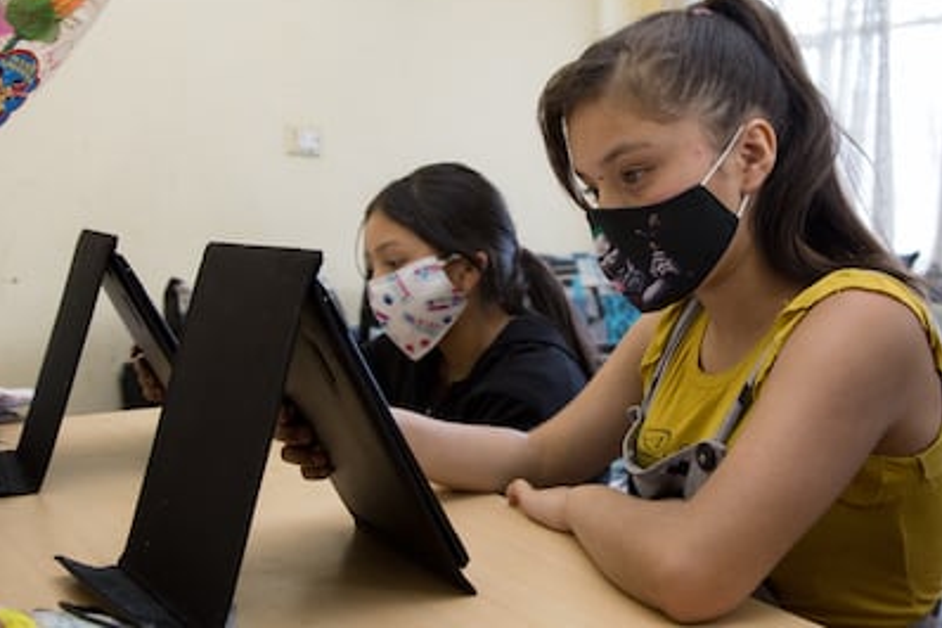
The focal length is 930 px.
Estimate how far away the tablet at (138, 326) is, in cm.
106.1
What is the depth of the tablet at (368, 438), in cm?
70.2
